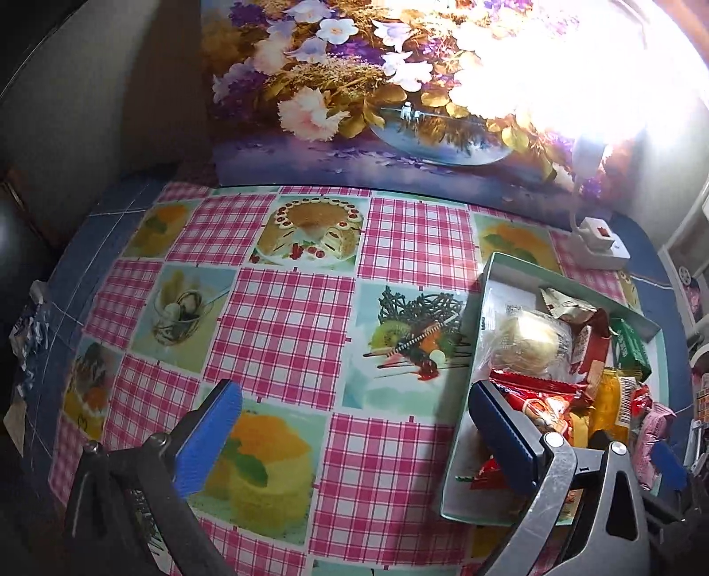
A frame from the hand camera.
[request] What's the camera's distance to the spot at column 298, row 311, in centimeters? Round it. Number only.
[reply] 25
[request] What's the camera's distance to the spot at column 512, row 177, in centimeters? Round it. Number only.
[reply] 27
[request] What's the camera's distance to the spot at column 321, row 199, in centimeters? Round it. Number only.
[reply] 32
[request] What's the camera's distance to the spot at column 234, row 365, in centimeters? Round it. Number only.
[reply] 22
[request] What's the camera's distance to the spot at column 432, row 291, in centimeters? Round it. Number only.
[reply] 25
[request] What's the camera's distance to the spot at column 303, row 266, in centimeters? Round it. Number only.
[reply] 27
